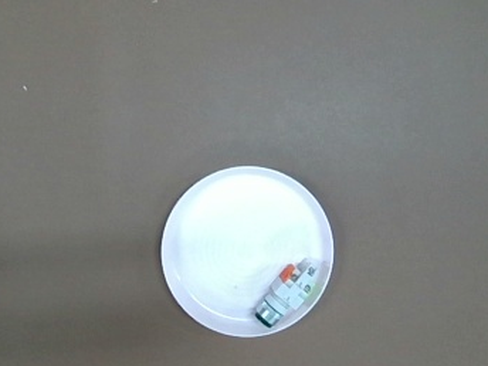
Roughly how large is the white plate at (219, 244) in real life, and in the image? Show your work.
Actual size ~ 18.7 cm
Edges: (161, 251), (334, 251)
Apparent size = 334 - 161 = 173 px
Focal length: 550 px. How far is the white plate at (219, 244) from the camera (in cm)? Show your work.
Distance from the camera = focal length * actual size / apparent size = 550 * 18.7 / 173 = 59.5 cm
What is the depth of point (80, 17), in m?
0.584
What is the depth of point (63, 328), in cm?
61.3
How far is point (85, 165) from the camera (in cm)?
59.8
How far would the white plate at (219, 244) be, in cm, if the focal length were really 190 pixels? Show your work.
Distance from the camera = focal length * actual size / apparent size = 190 * 18.7 / 173 = 20.5 cm
